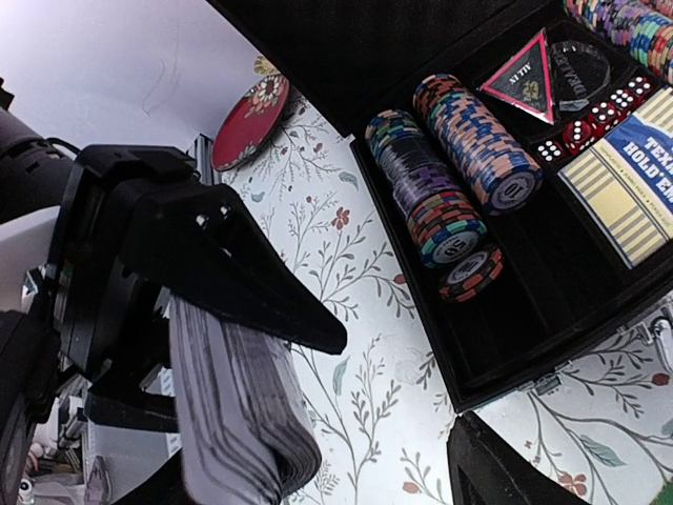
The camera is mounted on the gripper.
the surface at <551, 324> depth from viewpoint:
14.4 cm
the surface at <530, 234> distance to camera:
17.6 cm
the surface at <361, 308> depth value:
24.6 cm
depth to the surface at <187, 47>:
47.9 cm
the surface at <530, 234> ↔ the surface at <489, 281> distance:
4.3 cm
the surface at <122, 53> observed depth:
44.2 cm
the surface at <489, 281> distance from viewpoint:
16.0 cm
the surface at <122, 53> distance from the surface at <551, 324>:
63.9 cm
